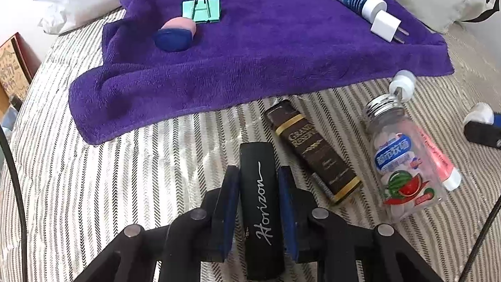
[request] Which is the closer of the two, the green binder clip or the purple towel?
a. the purple towel b. the green binder clip
[reply] a. the purple towel
[request] Quick one: the brown box or the white plug, which is farther out from the camera?
a. the white plug b. the brown box
[reply] a. the white plug
[request] How wide must the gripper open to fit around the brown box?
[reply] 0.022 metres
